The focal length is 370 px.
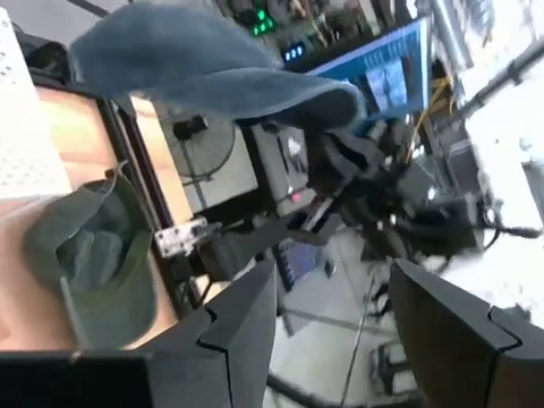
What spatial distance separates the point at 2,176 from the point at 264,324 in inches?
14.93

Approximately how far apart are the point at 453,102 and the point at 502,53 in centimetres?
78.9

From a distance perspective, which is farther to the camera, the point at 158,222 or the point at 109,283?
the point at 158,222

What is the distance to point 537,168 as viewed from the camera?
4.03 meters

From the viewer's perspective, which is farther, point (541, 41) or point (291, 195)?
point (541, 41)

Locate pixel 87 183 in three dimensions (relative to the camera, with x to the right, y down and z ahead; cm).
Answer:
(-30.7, -3.5, 63.5)

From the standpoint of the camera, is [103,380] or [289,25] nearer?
[103,380]

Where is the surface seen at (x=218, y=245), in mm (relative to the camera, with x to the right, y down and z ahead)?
(-97, 76, 683)

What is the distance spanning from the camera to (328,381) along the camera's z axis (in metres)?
3.59

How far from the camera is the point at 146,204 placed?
0.73 meters

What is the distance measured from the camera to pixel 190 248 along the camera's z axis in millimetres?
785

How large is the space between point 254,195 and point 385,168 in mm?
732

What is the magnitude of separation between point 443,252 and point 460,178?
16.280 feet

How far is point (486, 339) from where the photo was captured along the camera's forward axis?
0.192 feet

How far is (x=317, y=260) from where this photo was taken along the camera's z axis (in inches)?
55.37

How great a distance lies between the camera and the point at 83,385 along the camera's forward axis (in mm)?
37

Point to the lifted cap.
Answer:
(204, 68)

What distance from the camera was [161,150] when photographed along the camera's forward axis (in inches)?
33.84
